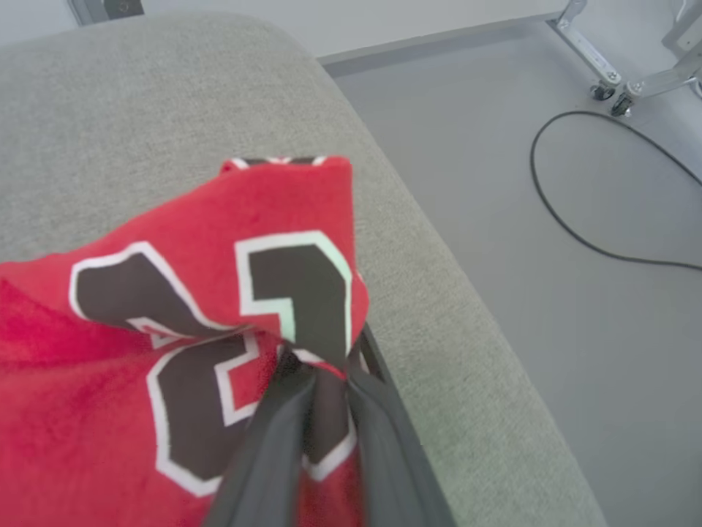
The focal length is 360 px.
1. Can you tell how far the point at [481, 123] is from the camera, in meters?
Around 0.738 m.
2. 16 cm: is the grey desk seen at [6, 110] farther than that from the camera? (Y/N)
Y.
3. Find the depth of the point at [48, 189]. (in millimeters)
Around 185 mm.
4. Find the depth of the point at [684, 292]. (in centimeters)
Around 62.2 cm.
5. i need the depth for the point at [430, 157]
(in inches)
Around 26.4 in.
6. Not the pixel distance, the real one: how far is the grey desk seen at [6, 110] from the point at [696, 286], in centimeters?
Around 92.0 cm.
